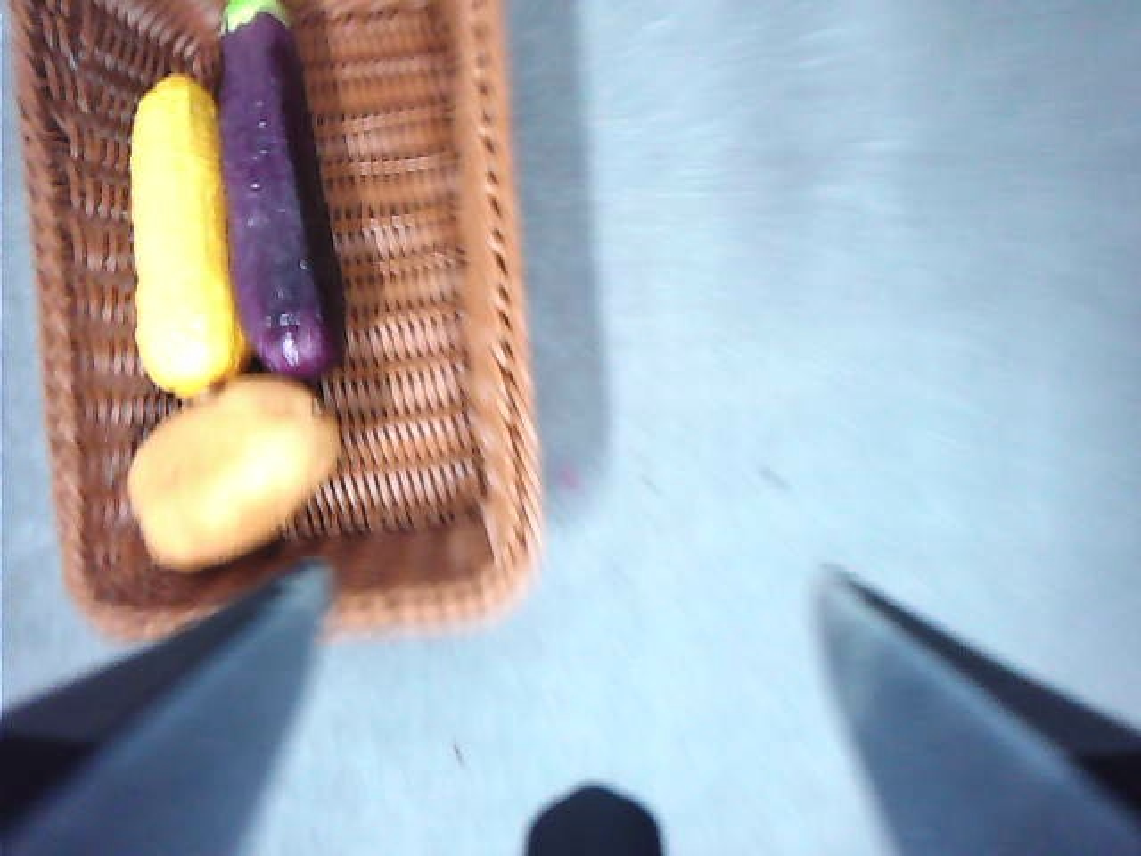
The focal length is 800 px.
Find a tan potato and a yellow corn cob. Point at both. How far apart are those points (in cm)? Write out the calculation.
Tan potato: pixel (223, 473), depth ≈ 30.1 cm
Yellow corn cob: pixel (188, 330), depth ≈ 31.7 cm
Difference in the image plane ≈ 5.9 cm
Depth difference = 31.7 − 30.1 = 1.6 cm
Straight-line distance = √(difference in the image plane² + depth difference²) = √(5.9² + 1.6²) = 6.1 cm
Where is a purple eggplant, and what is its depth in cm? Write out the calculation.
Pixel: (282, 259)
Opposite edges: (228, 197), (319, 181)
Apparent span = √((319 − 228)² + (197 − 181)²) = 92 px
Physical span ≈ 3.6 cm
Depth = focal length × physical span ÷ apparent span = 800 × 3.6 ÷ 92 = 31.3 cm
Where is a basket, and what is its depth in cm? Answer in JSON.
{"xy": [425, 516], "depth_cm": 35.1}
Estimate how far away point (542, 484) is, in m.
0.35
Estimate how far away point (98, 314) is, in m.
0.33
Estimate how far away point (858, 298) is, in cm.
33.7
